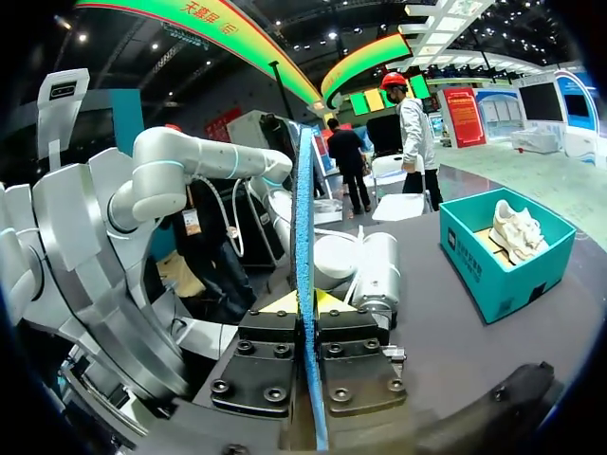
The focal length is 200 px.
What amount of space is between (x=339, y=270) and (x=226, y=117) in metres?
7.77

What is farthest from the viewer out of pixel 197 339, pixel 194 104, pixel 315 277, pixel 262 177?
pixel 194 104

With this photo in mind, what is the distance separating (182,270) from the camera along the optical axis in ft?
6.22

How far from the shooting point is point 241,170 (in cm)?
51.5

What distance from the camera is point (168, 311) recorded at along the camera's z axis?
2.766 feet

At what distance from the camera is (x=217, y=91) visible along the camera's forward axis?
599.8 cm

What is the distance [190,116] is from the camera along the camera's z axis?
5955 mm

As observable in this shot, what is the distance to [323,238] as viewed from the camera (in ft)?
1.47

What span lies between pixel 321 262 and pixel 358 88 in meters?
8.62

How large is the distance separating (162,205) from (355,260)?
0.41 m

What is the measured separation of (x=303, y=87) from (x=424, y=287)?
8.36 metres

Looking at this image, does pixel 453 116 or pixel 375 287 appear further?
pixel 453 116

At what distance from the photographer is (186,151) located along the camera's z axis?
0.36 meters

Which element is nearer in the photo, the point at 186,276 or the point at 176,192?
the point at 176,192

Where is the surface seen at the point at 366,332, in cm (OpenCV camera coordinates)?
(2.6, 5.0, 7.6)

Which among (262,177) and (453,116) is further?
(453,116)

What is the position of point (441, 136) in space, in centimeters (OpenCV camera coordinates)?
(507.7, -309.0, 595.1)

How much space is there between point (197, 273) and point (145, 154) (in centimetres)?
124.5

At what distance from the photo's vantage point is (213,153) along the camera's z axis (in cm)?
42.5

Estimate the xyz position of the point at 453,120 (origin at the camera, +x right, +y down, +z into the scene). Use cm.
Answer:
(507.2, -338.6, 500.4)

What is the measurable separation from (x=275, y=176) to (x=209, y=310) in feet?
6.05

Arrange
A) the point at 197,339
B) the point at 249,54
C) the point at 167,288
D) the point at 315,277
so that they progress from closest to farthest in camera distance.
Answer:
the point at 315,277 → the point at 197,339 → the point at 167,288 → the point at 249,54

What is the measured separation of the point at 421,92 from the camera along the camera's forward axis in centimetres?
567.4
